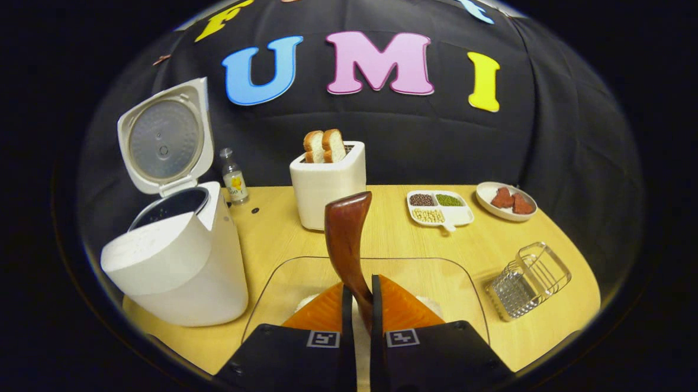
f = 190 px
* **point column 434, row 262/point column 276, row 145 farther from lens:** point column 276, row 145
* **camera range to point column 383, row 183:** 71 cm
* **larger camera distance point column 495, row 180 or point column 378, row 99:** point column 495, row 180
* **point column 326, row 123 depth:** 60 cm
